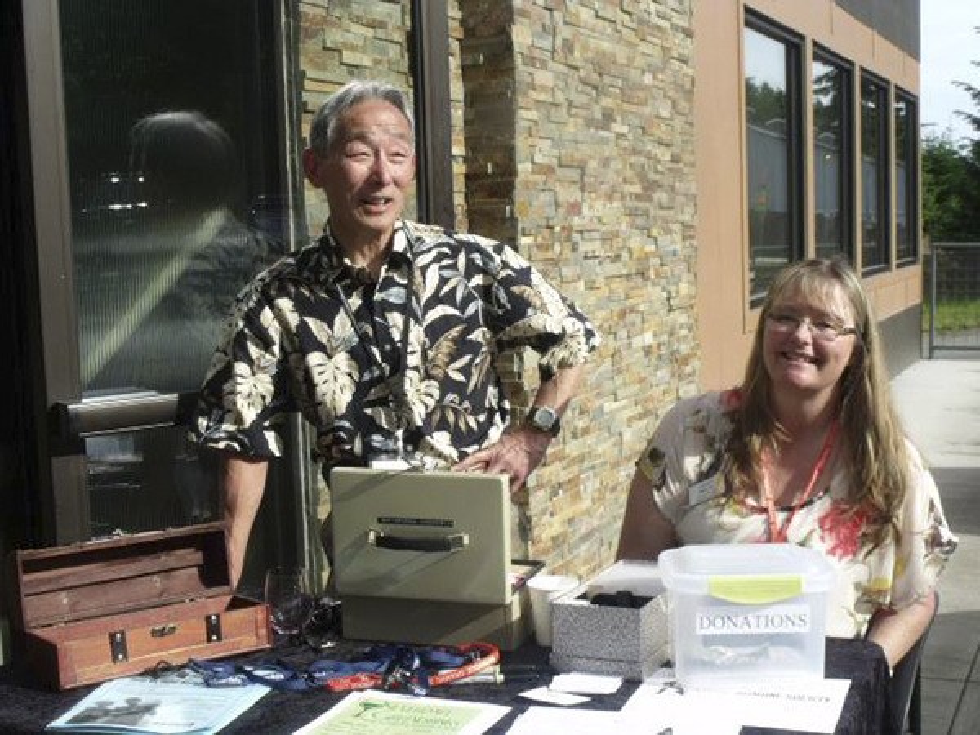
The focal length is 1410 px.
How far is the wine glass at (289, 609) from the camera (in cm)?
271.3
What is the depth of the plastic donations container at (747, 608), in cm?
229.7
